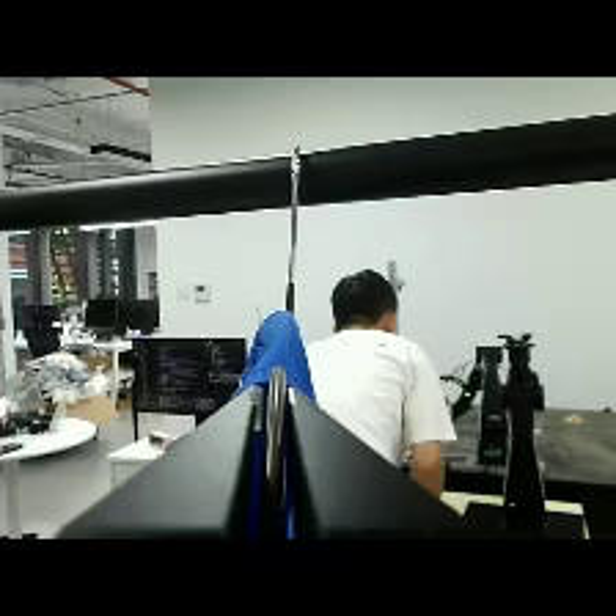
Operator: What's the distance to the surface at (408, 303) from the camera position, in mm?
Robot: 2582
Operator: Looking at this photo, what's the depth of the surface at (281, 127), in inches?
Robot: 101
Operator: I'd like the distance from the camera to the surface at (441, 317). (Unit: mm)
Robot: 2540
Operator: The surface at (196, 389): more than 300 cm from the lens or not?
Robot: no
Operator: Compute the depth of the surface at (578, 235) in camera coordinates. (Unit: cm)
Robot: 240
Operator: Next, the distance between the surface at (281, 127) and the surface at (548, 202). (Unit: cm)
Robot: 108
